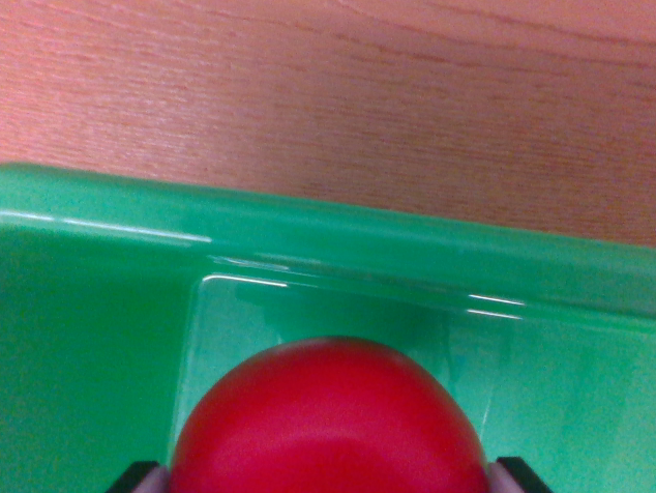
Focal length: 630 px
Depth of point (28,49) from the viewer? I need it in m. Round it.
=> 0.25
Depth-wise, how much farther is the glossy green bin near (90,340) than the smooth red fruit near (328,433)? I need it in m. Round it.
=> 0.06
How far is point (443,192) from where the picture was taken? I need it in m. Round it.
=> 0.25
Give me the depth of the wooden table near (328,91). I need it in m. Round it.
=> 0.25
